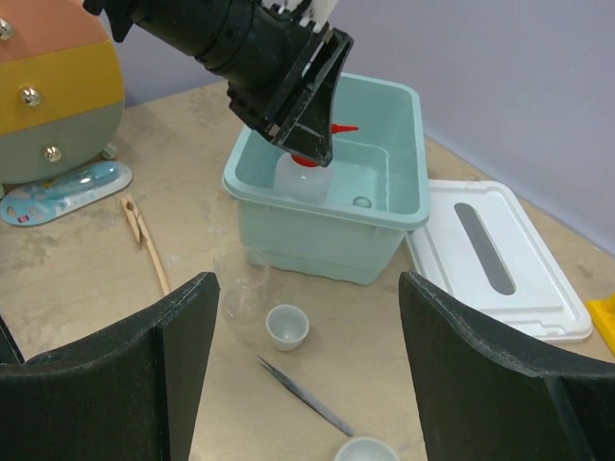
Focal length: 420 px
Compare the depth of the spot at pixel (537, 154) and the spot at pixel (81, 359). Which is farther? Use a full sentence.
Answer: Measured from the camera, the farther of the spot at pixel (537, 154) and the spot at pixel (81, 359) is the spot at pixel (537, 154).
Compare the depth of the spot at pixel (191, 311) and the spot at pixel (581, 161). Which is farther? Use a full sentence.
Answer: Measured from the camera, the farther of the spot at pixel (191, 311) and the spot at pixel (581, 161) is the spot at pixel (581, 161).
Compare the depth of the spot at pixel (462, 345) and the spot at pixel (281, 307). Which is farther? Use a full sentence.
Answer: Measured from the camera, the farther of the spot at pixel (462, 345) and the spot at pixel (281, 307) is the spot at pixel (281, 307).
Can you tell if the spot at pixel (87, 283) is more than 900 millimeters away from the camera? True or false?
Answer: False
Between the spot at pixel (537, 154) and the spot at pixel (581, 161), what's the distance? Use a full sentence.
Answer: A string stretched from the spot at pixel (537, 154) to the spot at pixel (581, 161) would measure 66 millimeters.
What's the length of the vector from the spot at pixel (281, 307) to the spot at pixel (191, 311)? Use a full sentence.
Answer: Going straight from the spot at pixel (281, 307) to the spot at pixel (191, 311) covers 337 millimeters.
